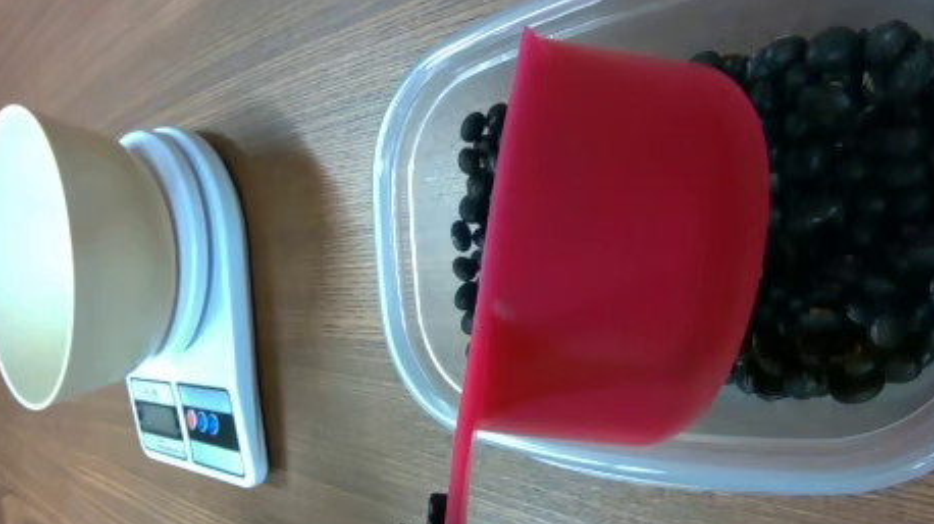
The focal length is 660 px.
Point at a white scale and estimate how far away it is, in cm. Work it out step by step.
Position in the image: (194, 396)
Edge pixels: (170, 128), (201, 474)
Apparent size = √((201 − 170)² + (474 − 128)²) = 347 px
Real size ≈ 21.7 cm
Distance from the camera = focal length × real size / apparent size = 660 × 21.7 / 347 = 41.3 cm
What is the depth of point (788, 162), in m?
0.171
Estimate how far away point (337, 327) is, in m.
0.347
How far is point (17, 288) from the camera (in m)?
0.431
